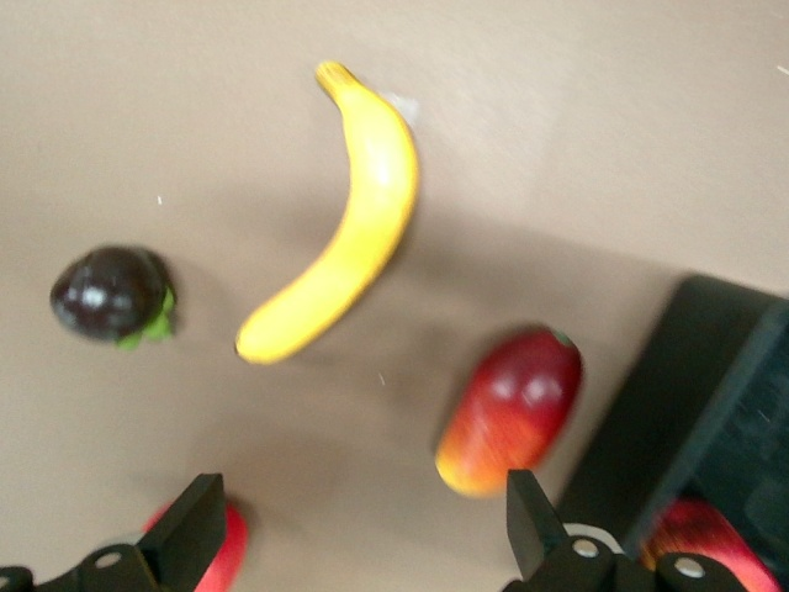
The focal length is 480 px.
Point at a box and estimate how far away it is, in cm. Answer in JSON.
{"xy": [690, 371], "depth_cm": 24.3}
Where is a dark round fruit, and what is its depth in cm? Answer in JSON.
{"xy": [112, 295], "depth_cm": 28.2}
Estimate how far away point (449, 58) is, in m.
0.271
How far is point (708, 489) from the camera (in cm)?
33.0
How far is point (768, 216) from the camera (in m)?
0.278
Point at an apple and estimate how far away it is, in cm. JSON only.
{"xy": [709, 537], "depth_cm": 29.4}
